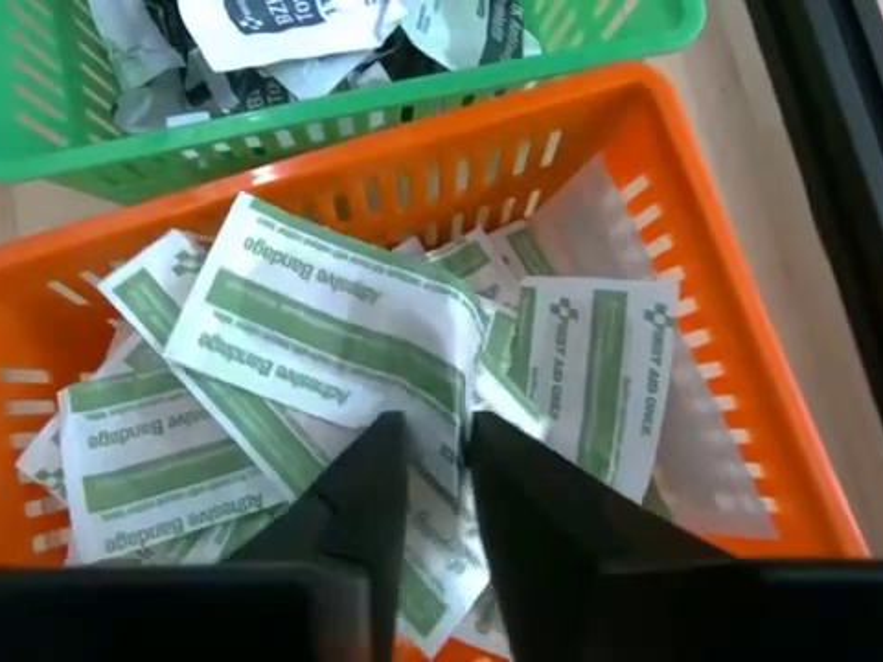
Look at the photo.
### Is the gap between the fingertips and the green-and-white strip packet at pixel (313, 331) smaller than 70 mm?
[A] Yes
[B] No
[A] Yes

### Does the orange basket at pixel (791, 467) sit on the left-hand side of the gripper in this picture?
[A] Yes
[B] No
[B] No

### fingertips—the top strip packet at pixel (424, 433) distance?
0.2 in

